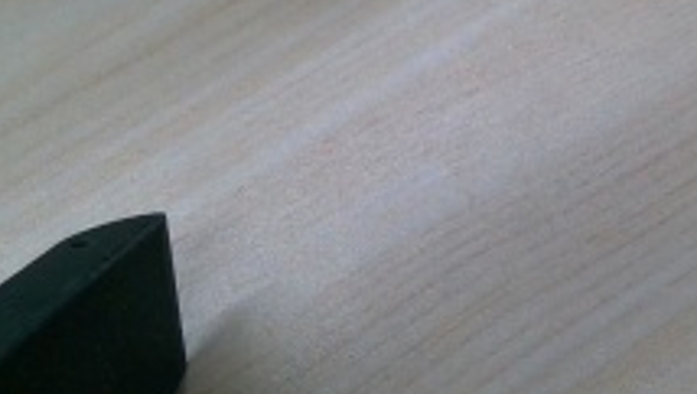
Which is nearer to the camera, would you say: the spot at (125, 34) or the spot at (252, 210)? Reply in plain English.
Answer:
Should be the spot at (252, 210).
How far does the spot at (14, 252) lie from the point of view of this shot? Reply in plain English.
Answer:
Close to 15.4 centimetres.
How far is the spot at (483, 125) from me, looking through this camera? Reply in plain English.
Answer:
15.2 centimetres, roughly.
How far is it from the spot at (14, 252) over to the spot at (483, 125)? Reply in plain English.
Answer:
Estimated: 10.0 centimetres.
Tell me the distance between the camera and the spot at (662, 66). Reply in plain English.
Answer:
About 15.2 centimetres from the camera.
